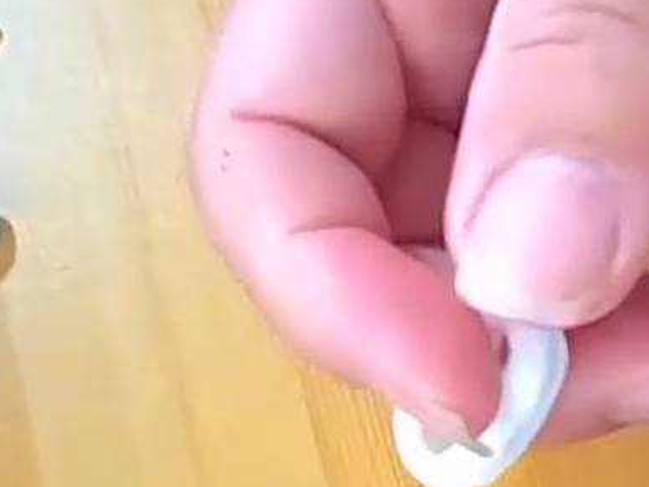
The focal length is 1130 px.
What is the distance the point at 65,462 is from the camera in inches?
7.66

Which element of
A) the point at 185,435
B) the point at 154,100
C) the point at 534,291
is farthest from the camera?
the point at 154,100

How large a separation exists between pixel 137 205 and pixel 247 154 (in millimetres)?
100

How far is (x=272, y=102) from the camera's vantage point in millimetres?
118

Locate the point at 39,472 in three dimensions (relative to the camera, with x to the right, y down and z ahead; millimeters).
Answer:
(-47, 38, 194)

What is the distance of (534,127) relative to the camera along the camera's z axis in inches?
4.21

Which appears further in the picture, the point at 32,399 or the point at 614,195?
the point at 32,399

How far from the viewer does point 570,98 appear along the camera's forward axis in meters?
0.105

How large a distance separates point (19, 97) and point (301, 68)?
4.45 inches

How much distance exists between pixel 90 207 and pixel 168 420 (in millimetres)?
43

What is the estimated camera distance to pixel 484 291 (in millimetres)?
105

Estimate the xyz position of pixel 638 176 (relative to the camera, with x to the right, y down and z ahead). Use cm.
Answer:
(3.0, -0.6, 10.5)

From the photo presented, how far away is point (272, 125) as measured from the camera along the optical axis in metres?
0.117

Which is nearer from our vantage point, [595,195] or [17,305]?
[595,195]

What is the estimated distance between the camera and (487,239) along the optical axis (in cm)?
10.7

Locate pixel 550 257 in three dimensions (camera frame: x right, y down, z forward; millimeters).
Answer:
(21, 1, 104)

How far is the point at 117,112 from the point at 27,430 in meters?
0.061

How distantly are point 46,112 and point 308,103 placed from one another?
0.364ft

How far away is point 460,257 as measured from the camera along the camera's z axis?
0.108 metres

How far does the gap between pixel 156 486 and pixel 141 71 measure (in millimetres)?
79

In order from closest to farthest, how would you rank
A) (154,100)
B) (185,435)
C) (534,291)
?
(534,291) < (185,435) < (154,100)

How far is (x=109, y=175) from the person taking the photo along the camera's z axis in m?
0.214
